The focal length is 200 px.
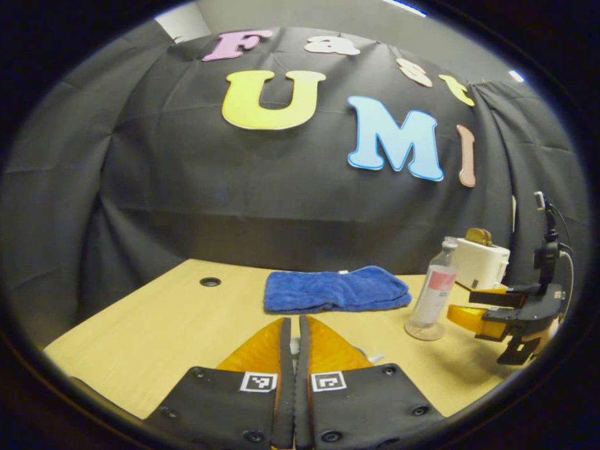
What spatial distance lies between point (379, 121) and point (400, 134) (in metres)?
0.094

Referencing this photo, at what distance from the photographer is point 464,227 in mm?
627

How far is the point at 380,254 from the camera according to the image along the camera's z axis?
647mm

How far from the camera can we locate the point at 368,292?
428 millimetres

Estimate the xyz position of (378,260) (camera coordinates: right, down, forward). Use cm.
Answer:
(27.4, 13.8, 65.0)

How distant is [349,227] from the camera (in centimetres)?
62.2

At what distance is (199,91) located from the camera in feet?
1.635

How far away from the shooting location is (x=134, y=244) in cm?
54.7

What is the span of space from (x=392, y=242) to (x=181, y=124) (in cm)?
86.0

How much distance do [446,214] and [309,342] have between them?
30.61 inches

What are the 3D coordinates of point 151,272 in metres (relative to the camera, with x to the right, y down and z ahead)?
(-0.547, 0.195, 0.570)

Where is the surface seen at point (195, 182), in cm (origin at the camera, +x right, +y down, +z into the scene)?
(-32.3, -15.1, 54.8)

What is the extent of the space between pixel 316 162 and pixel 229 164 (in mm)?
268

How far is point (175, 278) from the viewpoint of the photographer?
466 mm

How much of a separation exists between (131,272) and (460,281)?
3.933ft

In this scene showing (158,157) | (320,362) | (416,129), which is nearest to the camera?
(320,362)

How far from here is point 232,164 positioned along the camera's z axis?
0.557 m

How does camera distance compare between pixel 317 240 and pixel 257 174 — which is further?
pixel 317 240

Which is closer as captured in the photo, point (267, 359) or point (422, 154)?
point (267, 359)

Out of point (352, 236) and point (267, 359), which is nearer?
point (267, 359)

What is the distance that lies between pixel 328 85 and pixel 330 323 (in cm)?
83.3

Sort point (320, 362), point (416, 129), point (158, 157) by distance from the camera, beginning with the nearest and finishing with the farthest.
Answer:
1. point (320, 362)
2. point (158, 157)
3. point (416, 129)

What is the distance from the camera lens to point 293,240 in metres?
0.616
